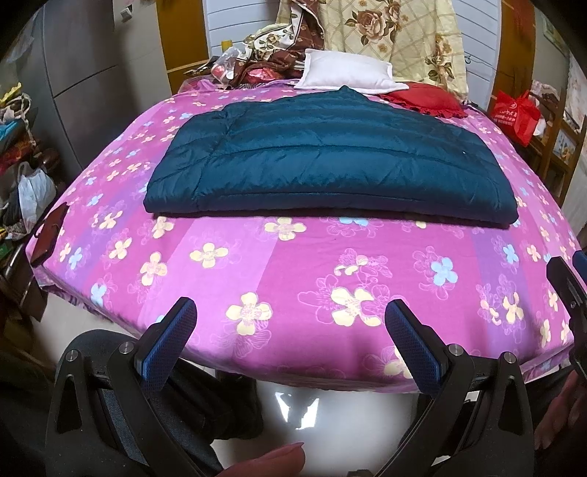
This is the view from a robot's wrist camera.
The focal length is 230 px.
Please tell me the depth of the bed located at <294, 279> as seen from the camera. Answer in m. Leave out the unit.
0.214
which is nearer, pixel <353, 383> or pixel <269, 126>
pixel <353, 383>
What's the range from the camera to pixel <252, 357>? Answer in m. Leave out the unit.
0.168
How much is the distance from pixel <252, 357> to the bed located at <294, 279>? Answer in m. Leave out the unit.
0.083
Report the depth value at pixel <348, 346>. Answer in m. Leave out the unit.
0.170
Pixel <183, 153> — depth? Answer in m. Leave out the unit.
0.262
